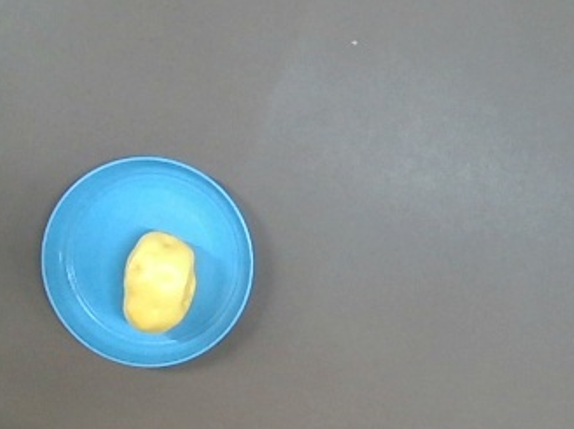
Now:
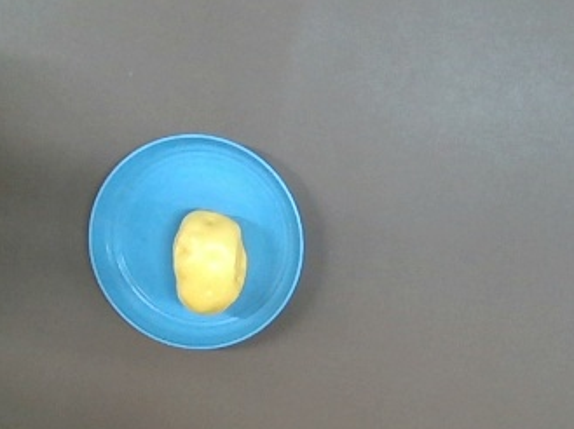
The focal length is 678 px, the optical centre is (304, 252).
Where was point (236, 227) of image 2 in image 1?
[190, 253]
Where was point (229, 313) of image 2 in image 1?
[171, 334]
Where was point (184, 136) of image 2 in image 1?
[154, 159]
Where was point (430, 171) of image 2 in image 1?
[379, 229]
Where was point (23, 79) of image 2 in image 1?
[4, 77]
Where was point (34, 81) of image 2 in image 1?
[14, 81]
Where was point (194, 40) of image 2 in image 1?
[179, 71]
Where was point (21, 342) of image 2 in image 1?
out of view
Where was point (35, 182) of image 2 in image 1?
out of view
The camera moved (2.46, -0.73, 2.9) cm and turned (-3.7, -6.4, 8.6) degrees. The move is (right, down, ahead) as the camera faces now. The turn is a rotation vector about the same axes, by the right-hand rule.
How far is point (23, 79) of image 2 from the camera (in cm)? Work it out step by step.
In image 1: (4, 77)
Lens distortion: small
Without the rotation = (4, 77) rotated by (3.7, 6.4, -8.6) degrees = (61, 79)
Parallax in x = 61 - 23 = 38 px
Pixels from centre = 61 - 304 = -243 px
Depth = (focal length · move right - pixels from centre · move ahead) / parallax = (678 · 2.46 - (-243) · 2.9) / 38 = (1667.88 - (-704.7)) / 38 = 2372.58 / 38 = 62.4 cm
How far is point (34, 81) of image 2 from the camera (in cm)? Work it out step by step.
In image 1: (14, 81)
Lens distortion: small
Without the rotation = (14, 81) rotated by (3.7, 6.4, -8.6) degrees = (71, 81)
Parallax in x = 71 - 34 = 37 px
Pixels from centre = 71 - 304 = -233 px
Depth = (focal length · move right - pixels from centre · move ahead) / parallax = (678 · 2.46 - (-233) · 2.9) / 37 = (1667.88 - (-675.7)) / 37 = 2343.58 / 37 = 63.3 cm
